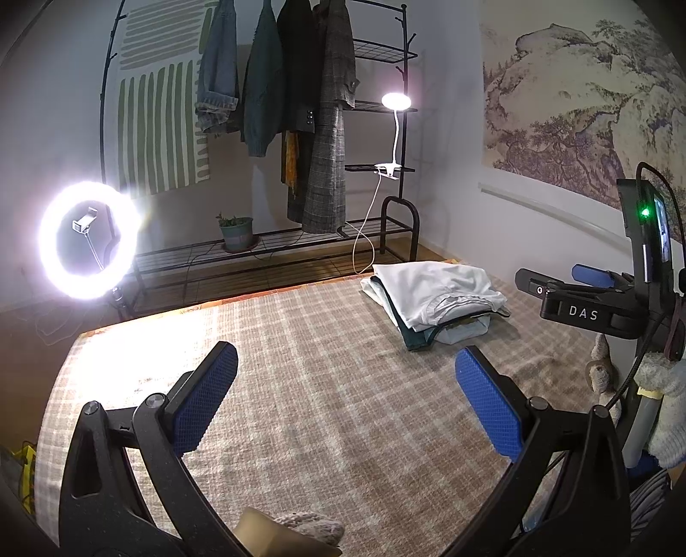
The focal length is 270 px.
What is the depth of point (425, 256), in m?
1.608
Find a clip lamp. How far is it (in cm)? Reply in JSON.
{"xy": [397, 102], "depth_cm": 81.6}
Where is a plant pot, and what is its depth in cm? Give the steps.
Pixel: (236, 231)
Edge pixels: (236, 224), (243, 251)
Size in the image = √((243 − 236)² + (251 − 224)²) = 28 px
Real size ≈ 11.4 cm
Depth = focal length × real size / size in the image = 270 × 11.4 / 28 = 109.9 cm
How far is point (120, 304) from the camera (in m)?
0.479
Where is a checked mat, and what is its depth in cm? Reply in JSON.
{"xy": [300, 386], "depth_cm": 36.1}
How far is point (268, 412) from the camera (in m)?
0.312
